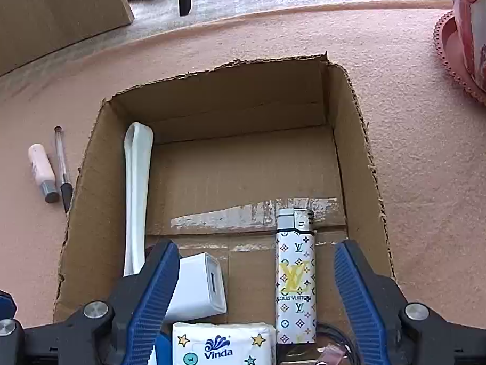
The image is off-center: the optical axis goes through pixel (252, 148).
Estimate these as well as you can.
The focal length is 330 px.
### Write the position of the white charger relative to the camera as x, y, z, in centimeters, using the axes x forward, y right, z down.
(16.7, -3.1, 7.3)

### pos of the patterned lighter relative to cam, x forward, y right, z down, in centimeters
(18.3, 2.4, 5.6)

